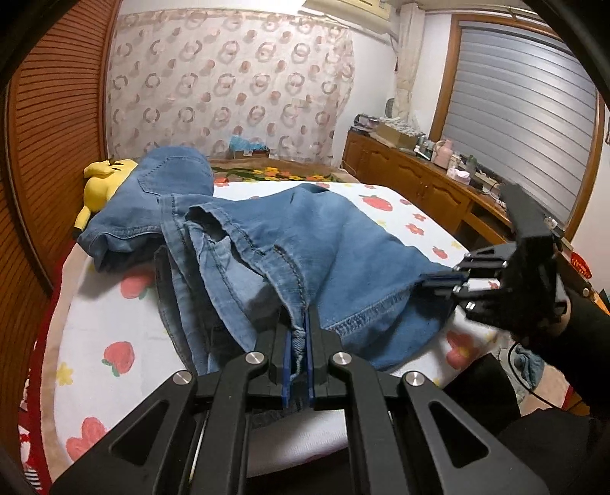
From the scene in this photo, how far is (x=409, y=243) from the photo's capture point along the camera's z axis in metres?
0.378

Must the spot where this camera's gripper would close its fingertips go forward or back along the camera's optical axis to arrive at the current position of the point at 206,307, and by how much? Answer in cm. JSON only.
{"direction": "forward", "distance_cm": 3.5}

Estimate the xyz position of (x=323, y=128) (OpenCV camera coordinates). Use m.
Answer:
(0.225, -1.211, 1.975)

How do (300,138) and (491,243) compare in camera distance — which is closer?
(491,243)

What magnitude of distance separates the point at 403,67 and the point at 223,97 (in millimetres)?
1657

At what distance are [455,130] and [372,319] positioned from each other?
2118 mm

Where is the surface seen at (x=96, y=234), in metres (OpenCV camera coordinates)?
(-0.203, -0.023, 0.171)

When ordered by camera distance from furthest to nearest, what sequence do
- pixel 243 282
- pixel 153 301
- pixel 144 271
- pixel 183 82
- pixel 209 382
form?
1. pixel 183 82
2. pixel 144 271
3. pixel 153 301
4. pixel 243 282
5. pixel 209 382

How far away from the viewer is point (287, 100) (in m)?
1.731

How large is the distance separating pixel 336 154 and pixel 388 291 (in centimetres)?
230.5

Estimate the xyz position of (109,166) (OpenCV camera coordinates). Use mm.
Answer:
(-879, -422, 768)

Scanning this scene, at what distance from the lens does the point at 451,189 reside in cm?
121.8

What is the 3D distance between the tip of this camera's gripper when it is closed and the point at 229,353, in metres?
0.055

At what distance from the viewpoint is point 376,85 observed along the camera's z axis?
5.977ft

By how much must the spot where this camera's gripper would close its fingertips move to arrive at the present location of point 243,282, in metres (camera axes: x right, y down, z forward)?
(-0.034, -0.020, 0.010)

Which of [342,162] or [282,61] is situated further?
[342,162]

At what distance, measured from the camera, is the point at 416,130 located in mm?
1662

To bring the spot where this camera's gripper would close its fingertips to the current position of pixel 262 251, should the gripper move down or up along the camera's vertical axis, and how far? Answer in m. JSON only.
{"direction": "up", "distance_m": 0.039}

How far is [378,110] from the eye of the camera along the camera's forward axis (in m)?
2.011

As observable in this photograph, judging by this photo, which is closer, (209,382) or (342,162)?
(209,382)

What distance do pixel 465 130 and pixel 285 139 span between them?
159.3cm

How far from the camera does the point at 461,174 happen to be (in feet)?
3.975

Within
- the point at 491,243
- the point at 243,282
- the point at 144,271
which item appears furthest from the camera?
the point at 491,243

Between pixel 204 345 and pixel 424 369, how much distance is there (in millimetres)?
202

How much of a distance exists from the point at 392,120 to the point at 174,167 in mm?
2061

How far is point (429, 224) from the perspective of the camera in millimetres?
458

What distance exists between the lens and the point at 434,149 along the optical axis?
1.525m
